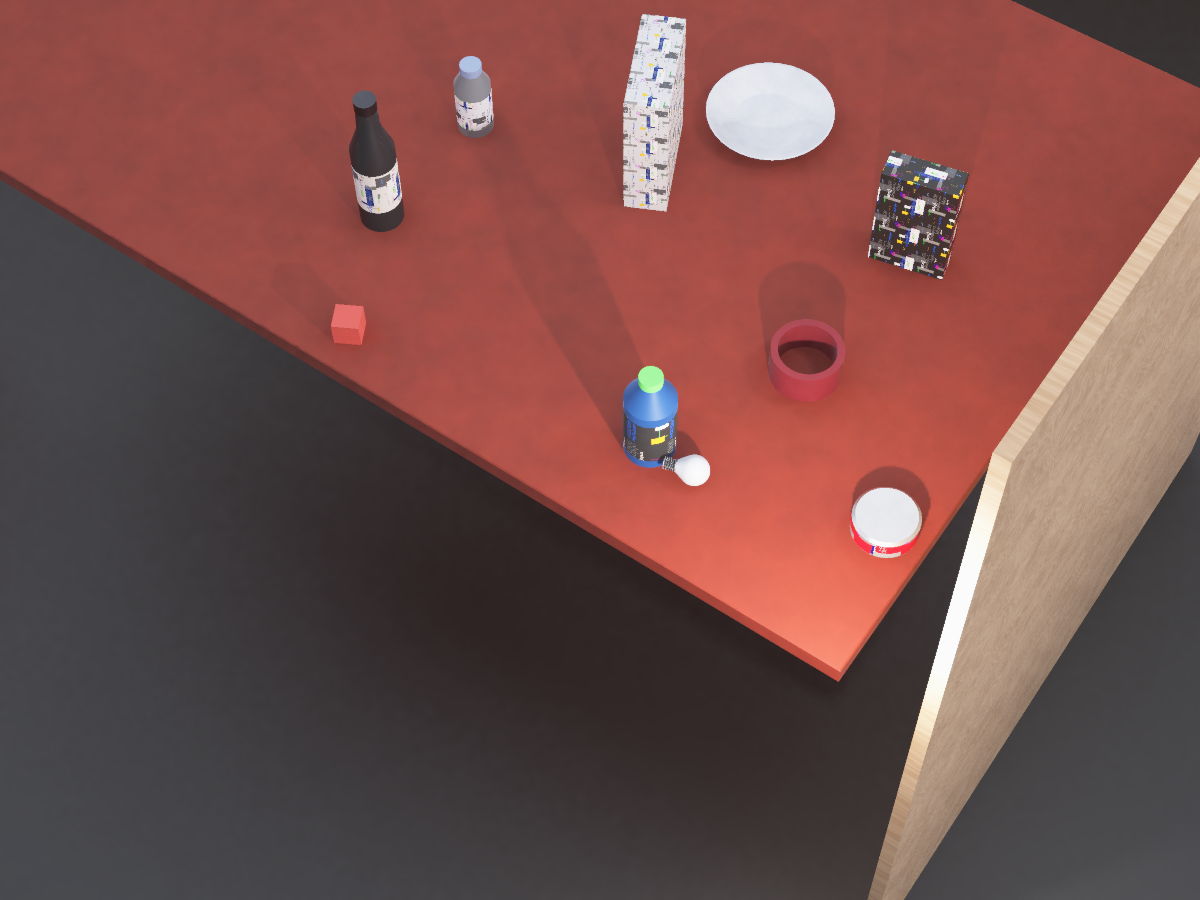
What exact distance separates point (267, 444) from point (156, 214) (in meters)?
0.822

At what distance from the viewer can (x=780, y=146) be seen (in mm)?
2867

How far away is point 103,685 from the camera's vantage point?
3.340 meters

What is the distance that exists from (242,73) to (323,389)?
2.656 feet

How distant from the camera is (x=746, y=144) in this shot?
2866mm

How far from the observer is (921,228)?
267.8 centimetres

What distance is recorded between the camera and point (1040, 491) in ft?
7.085

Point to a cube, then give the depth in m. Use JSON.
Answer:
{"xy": [348, 324], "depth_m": 2.674}

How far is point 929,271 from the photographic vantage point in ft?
8.994

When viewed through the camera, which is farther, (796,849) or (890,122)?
(796,849)

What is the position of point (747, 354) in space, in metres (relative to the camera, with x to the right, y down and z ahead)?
(0.191, -0.123, 2.687)

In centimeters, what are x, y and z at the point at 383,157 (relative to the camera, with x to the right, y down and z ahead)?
(-27.9, -37.8, 268.2)

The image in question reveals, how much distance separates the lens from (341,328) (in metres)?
2.674

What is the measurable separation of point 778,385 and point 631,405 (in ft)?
0.771

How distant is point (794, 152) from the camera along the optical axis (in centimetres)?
284.2

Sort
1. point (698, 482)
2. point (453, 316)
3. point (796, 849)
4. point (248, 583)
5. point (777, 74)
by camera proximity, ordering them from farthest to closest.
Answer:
point (248, 583) → point (796, 849) → point (777, 74) → point (453, 316) → point (698, 482)

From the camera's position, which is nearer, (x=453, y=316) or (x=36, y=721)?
(x=453, y=316)

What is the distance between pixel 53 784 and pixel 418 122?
1201 millimetres
